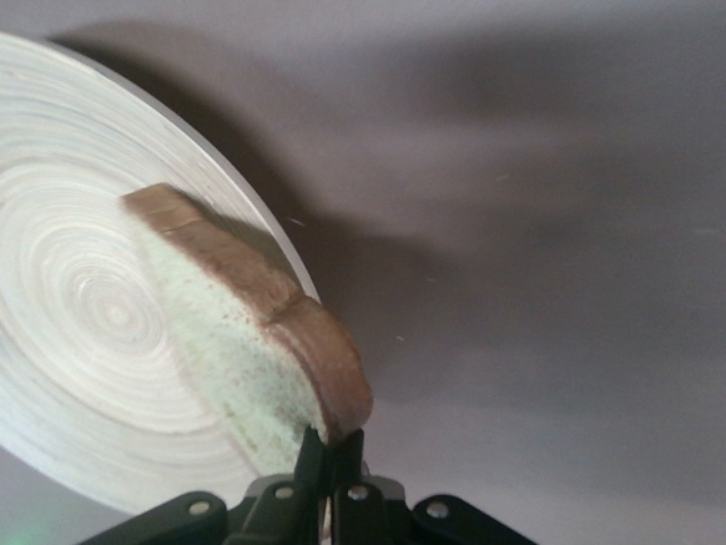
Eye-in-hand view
Question: What's the camera's distance to the point at 715,66 (centimetres)? Leave out the unit.
Answer: 16.2

Question: camera to the point at 206,395 distance pls
Give it in centimetres. Leave out the unit.
Answer: 21.4

Question: The point at 504,253 is how far from the camera (centimetres)? Leave out the unit.
Answer: 21.3

Question: For this photo, is the point at 347,50 or the point at 428,392 closer to the camera?
Answer: point at 347,50

Question: depth of the point at 413,29
Give it in centimetres. Leave out the unit.
Answer: 18.3

